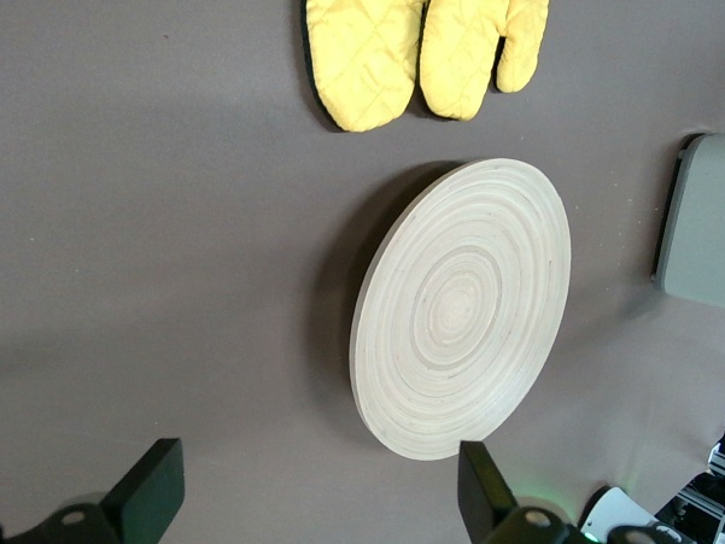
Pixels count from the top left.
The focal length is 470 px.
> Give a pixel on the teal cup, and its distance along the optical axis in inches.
not visible
> how far left right up down to get on the plate at pixel [461, 310]
Give it in inches. Digits only. Count left and down as positive.
-4.8, -0.6
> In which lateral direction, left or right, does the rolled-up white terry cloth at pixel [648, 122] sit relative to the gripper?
not in the image
